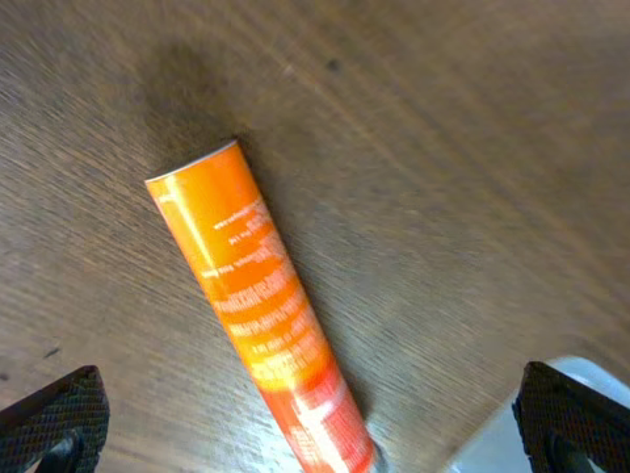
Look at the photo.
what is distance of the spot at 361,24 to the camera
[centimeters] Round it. ~13 centimeters
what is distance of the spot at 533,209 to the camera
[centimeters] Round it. ~16 centimeters
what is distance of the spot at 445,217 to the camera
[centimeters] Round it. ~16 centimeters
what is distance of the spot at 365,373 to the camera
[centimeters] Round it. ~17 centimeters
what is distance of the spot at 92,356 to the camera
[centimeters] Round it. ~15 centimeters
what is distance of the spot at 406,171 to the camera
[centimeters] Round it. ~15 centimeters
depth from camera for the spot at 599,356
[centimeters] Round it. ~19 centimeters
